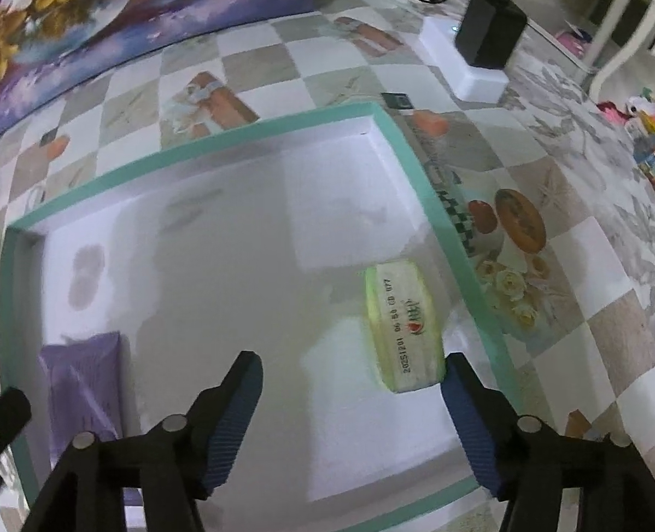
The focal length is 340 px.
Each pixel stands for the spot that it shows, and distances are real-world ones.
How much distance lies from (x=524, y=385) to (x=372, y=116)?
201mm

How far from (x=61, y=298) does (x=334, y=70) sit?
0.281 m

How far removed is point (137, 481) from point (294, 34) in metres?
0.367

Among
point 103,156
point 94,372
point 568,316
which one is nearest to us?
point 94,372

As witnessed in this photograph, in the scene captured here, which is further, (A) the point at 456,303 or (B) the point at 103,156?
(B) the point at 103,156

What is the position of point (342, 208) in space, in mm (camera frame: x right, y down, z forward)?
(9, -35, 204)

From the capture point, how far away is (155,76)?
0.261 metres

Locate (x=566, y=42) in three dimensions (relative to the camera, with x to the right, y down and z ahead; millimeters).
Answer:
(423, -409, 388)

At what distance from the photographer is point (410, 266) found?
124 mm

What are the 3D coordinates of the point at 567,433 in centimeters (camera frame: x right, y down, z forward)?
(15.3, 11.0, 15.6)

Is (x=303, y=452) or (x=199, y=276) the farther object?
(x=199, y=276)

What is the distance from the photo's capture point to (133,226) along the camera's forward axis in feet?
0.647

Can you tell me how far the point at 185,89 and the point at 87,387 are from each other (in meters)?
0.246

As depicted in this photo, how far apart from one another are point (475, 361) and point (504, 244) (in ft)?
0.282

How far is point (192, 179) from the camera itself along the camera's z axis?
0.210m

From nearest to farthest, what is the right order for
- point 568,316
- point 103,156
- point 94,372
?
1. point 94,372
2. point 568,316
3. point 103,156

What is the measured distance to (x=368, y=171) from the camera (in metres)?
0.216

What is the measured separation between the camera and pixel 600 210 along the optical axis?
0.222 metres

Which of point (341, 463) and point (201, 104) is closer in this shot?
point (341, 463)

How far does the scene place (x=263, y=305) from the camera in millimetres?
181

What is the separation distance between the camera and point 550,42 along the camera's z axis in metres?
0.345

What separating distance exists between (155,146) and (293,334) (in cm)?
18.1

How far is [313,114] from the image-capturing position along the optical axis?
0.205 metres
